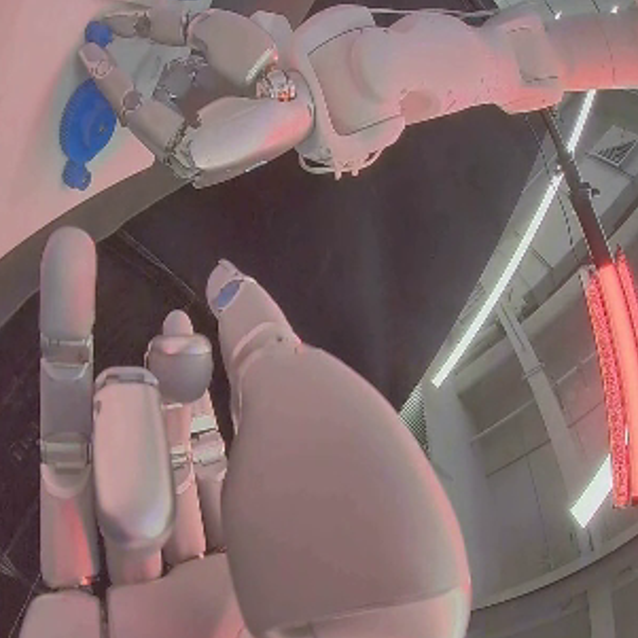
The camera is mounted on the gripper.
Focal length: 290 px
Question: How much is the distance from the surface at [395, 363] to the surface at [488, 514]?
a: 116.1 cm b: 75.2 cm c: 179.3 cm
Answer: c

Question: depth from camera for the surface at [24, 588]
a: 52.6 cm b: 28.2 cm
Answer: b

Question: Relative to the camera, is the surface at [511, 439] nearer than the surface at [471, 215]?
a: No b: Yes
Answer: a

Question: what depth is the surface at [11, 274] at
a: 7.3 cm b: 15.7 cm
Answer: b

Question: Is the surface at [166, 246] in excess of 200 cm from the lens?
a: Yes b: No
Answer: b

